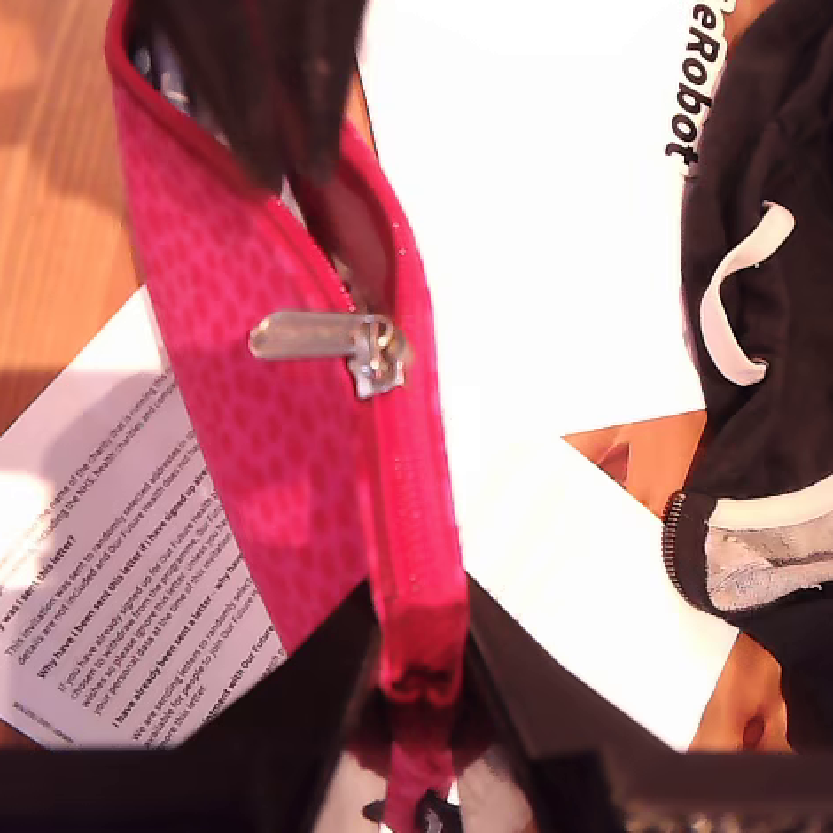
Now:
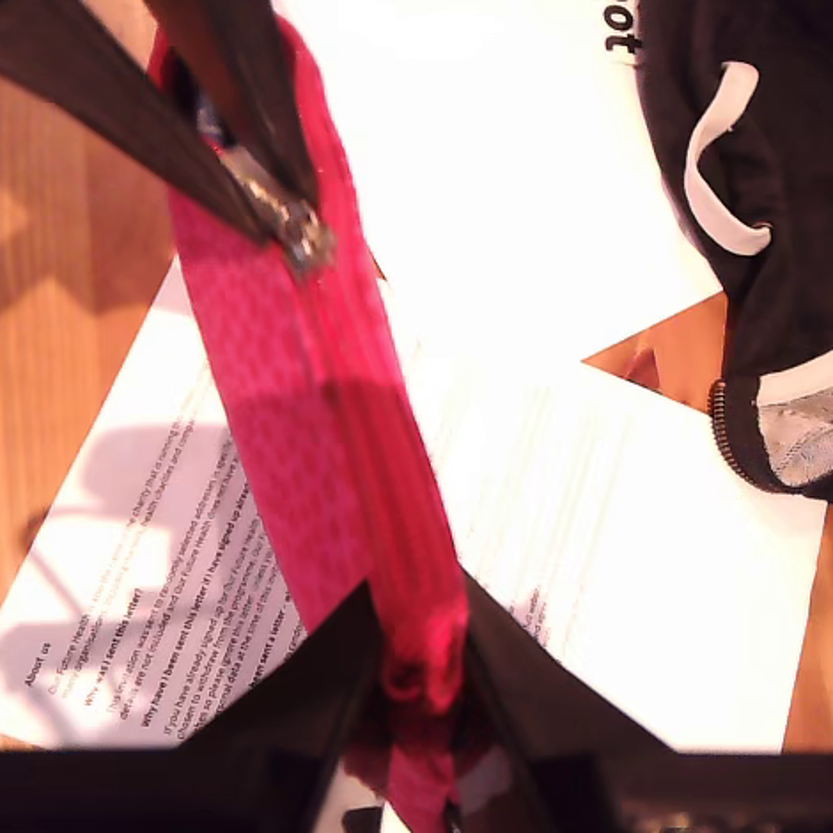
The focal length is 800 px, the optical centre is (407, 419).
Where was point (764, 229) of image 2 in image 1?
[761, 366]
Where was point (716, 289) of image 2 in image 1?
[700, 406]
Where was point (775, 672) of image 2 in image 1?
hidden
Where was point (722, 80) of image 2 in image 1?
[763, 218]
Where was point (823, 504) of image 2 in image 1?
[735, 631]
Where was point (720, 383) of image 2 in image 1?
[680, 494]
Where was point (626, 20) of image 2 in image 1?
[690, 132]
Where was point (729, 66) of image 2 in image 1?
[771, 207]
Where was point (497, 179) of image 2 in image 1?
[534, 241]
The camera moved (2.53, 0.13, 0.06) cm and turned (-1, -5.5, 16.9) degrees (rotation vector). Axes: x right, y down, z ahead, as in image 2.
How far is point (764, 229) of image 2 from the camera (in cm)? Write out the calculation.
Match in image 1: (761, 366)
Lens distortion: small
Without the rotation = (761, 366) rotated by (1, 5.5, -16.9) degrees = (822, 232)
Disparity in x = 822 − 764 = 58 px
Pixels from centre = 822 − 407 = 415 px
Depth = (focal length × move right − pixels from centre × move ahead) ÷ disparity = (800 × 2.53 − 415 × 0.06) ÷ 58 = (2024 − 24.9) ÷ 58 = 1999.1 ÷ 58 = 34.5 cm
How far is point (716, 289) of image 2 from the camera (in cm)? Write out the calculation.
Match in image 1: (700, 406)
Lens distortion: small
Without the rotation = (700, 406) rotated by (1, 5.5, -16.9) degrees = (770, 292)
Disparity in x = 770 − 716 = 54 px
Pixels from centre = 770 − 407 = 363 px
Depth = (focal length × move right − pixels from centre × move ahead) ÷ disparity = (800 × 2.53 − 363 × 0.06) ÷ 54 = (2024 − 21.78) ÷ 54 = 2002.22 ÷ 54 = 37.1 cm
